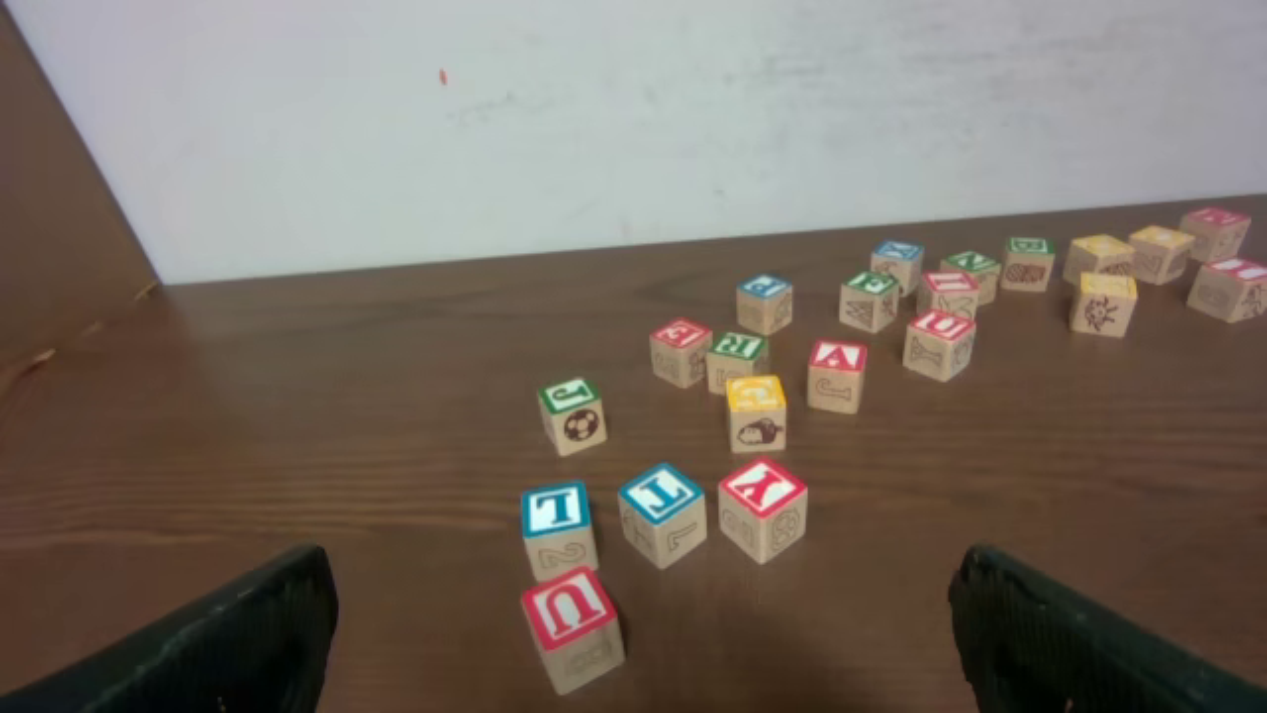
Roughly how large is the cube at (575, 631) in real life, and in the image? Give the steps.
Actual size ≈ 4.0 cm
Opposite edges: (552, 581), (597, 676)
Size in pixels = √((597 − 552)² + (676 − 581)²) = 105 px
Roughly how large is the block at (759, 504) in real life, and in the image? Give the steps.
Actual size ≈ 4.1 cm
Opposite edges: (730, 475), (795, 540)
Size in pixels = √((795 − 730)² + (540 − 475)²) = 92 px
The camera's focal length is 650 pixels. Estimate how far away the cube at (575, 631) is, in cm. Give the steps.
Depth = focal length × actual size ÷ size in pixels = 650 × 4.0 ÷ 105 = 24.8 cm
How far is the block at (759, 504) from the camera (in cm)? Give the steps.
Depth = focal length × actual size ÷ size in pixels = 650 × 4.1 ÷ 92 = 29.0 cm
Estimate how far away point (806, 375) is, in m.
0.410
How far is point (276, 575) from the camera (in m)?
0.083
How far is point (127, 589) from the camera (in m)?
0.318
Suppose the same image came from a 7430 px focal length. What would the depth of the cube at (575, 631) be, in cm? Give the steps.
Depth = focal length × actual size ÷ size in pixels = 7430 × 4.0 ÷ 105 = 283.0 cm
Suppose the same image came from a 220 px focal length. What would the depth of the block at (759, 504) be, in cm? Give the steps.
Depth = focal length × actual size ÷ size in pixels = 220 × 4.1 ÷ 92 = 9.8 cm
